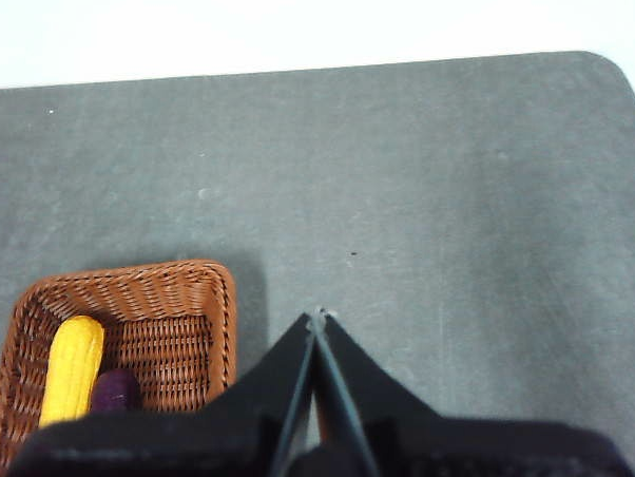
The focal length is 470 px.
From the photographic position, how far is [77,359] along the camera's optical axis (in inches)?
16.07

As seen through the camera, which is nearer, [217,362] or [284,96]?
[217,362]

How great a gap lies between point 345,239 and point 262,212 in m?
0.101

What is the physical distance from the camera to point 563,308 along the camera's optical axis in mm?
478

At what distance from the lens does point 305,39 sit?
59.6 cm

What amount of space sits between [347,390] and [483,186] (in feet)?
1.668

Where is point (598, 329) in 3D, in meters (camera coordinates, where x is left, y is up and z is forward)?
(-0.275, -0.089, 0.467)

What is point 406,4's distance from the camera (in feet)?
1.827

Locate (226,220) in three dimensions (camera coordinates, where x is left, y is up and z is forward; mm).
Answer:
(103, 21, 538)

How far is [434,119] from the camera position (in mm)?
604

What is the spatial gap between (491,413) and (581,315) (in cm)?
14.0

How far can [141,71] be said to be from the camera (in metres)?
0.633

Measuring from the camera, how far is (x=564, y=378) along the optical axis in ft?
1.461

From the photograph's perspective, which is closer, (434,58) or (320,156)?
(320,156)

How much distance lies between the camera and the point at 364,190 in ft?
1.816

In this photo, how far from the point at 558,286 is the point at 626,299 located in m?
0.066

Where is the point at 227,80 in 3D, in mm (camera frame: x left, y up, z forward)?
(122, 215, 645)

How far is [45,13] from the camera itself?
54.6 centimetres

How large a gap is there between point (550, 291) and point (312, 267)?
0.801 ft

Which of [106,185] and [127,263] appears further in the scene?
[106,185]

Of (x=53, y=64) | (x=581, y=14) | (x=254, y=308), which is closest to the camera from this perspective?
(x=254, y=308)

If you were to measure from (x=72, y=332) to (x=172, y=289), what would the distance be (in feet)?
0.293

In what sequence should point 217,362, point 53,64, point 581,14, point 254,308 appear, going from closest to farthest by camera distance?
point 217,362, point 254,308, point 581,14, point 53,64
